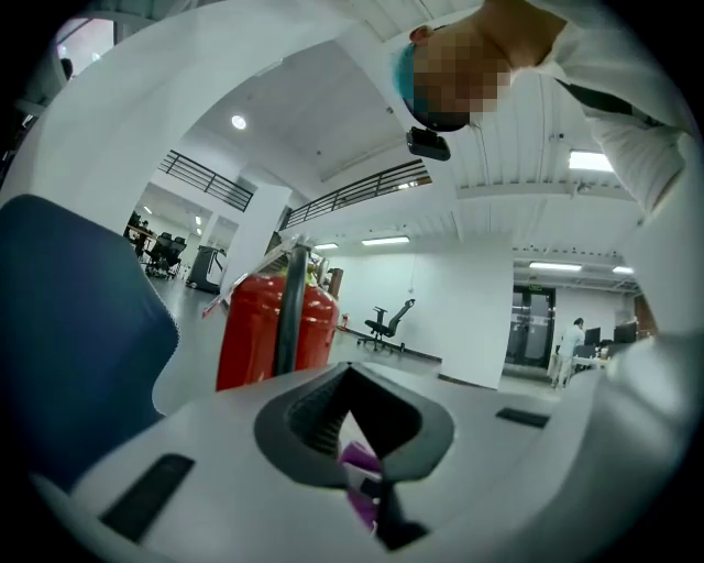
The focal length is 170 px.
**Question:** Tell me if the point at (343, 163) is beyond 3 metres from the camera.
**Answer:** Yep.

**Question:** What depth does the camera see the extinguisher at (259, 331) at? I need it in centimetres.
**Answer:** 12.7 centimetres.

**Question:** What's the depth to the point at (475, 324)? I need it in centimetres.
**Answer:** 222.7 centimetres.

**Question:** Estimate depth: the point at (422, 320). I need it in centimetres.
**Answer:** 281.7 centimetres.

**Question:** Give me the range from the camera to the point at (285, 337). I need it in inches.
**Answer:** 4.0 inches.

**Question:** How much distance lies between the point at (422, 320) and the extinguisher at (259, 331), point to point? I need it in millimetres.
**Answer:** 3104 millimetres.

